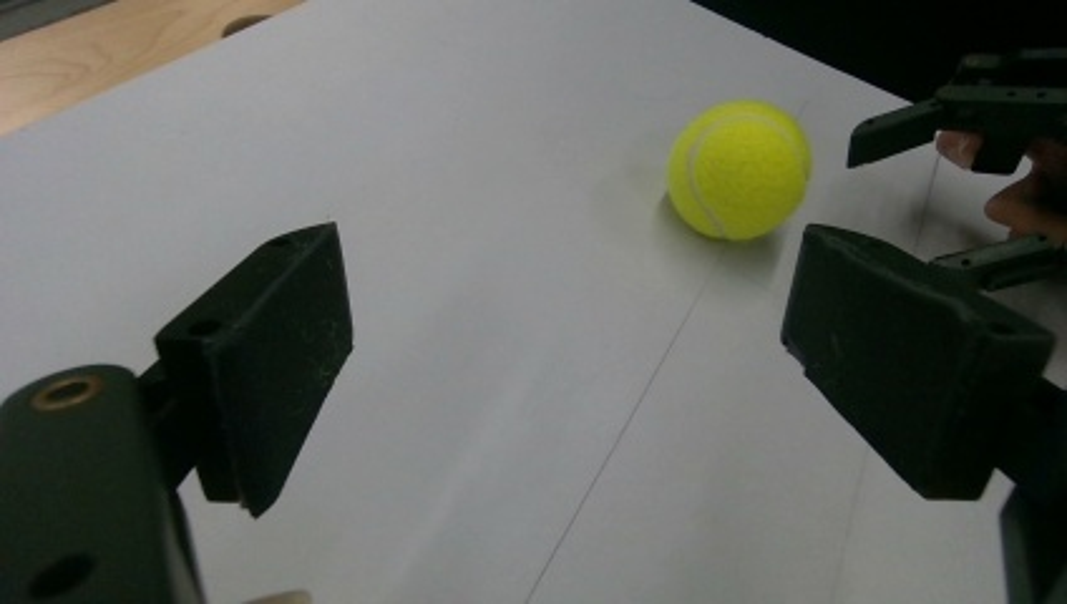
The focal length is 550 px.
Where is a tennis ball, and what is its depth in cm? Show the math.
Pixel: (738, 164)
Edge pixels: (668, 171), (809, 171)
Apparent size = 809 - 668 = 141 px
Physical size ≈ 6.3 cm
Distance = focal length * physical size / apparent size = 550 * 6.3 / 141 = 24.6 cm
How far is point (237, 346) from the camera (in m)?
0.066
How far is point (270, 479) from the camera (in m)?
0.073
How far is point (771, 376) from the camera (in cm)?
24.2
